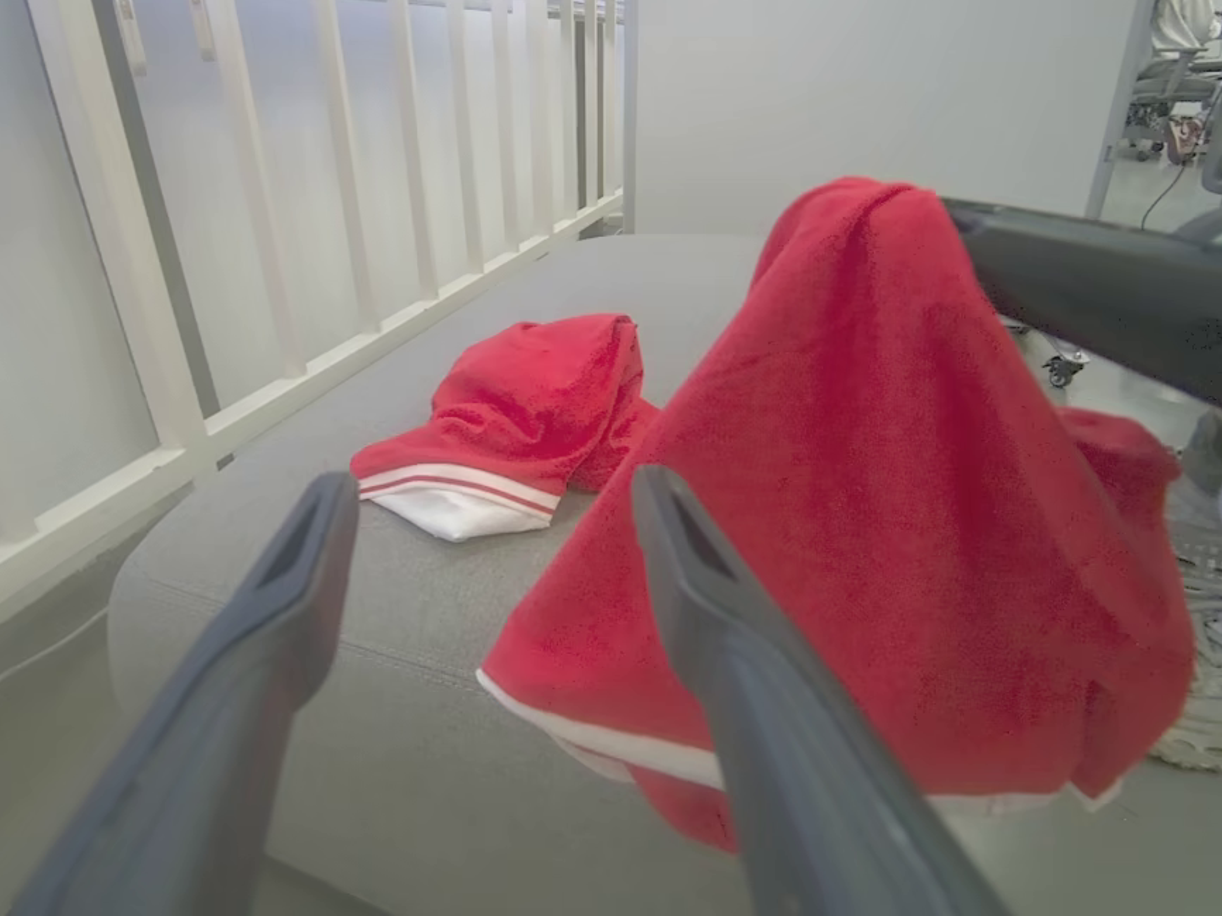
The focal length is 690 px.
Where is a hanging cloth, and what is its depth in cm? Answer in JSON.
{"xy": [873, 495], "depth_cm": 15.6}
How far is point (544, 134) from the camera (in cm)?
154.3
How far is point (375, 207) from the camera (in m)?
1.101
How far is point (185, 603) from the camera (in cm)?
46.1
